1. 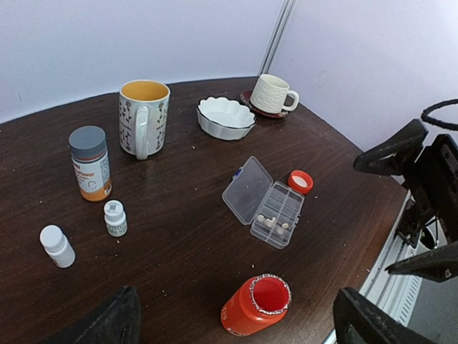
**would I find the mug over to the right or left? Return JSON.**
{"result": "left"}

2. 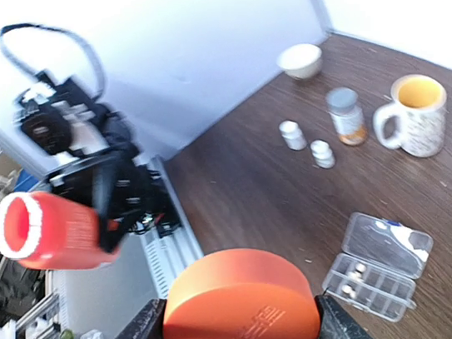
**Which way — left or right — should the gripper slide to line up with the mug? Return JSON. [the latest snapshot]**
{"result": "right"}

